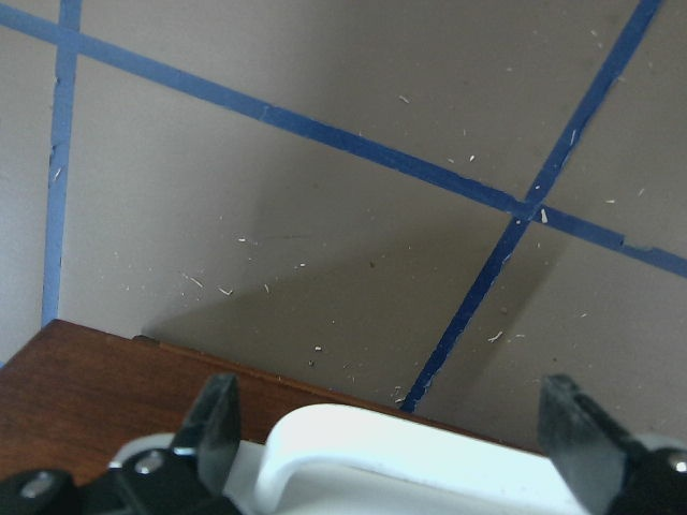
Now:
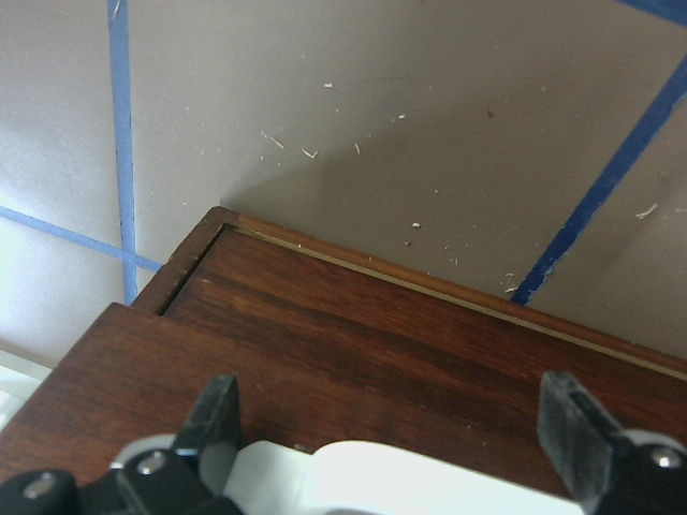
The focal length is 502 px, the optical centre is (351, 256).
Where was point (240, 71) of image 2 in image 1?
[167, 226]
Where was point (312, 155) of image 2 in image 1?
[228, 292]
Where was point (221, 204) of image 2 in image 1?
[143, 333]
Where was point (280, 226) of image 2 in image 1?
[198, 352]
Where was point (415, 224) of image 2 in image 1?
[317, 348]
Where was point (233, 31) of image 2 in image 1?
[161, 197]
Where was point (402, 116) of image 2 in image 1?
[303, 264]
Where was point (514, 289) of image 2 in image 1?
[402, 399]
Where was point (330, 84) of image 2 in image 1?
[243, 239]
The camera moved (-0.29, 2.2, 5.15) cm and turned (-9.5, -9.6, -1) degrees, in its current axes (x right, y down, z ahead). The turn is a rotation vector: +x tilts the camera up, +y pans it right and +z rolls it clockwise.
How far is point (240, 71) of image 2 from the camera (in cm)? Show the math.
In image 1: (167, 226)
Lens distortion: small
Without the rotation = (167, 226) rotated by (9.5, 9.6, 1) degrees = (256, 142)
Disparity in y = 142 - 71 = 71 px
Pixels from centre = 142 - 256 = -114 px
Depth = (focal length * move down - pixels from centre * move ahead) / disparity = (502 * 2.2 - (-114) * 5.15) / 71 = (1104.4 - (-587.1)) / 71 = 1691.5 / 71 = 23.8 cm
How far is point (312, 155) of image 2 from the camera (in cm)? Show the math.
In image 1: (228, 292)
Lens distortion: small
Without the rotation = (228, 292) rotated by (9.5, 9.6, 1) degrees = (315, 207)
Disparity in y = 207 - 155 = 52 px
Pixels from centre = 207 - 256 = -49 px
Depth = (focal length * move down - pixels from centre * move ahead) / disparity = (502 * 2.2 - (-49) * 5.15) / 52 = (1104.4 - (-252.35)) / 52 = 1356.75 / 52 = 26.1 cm
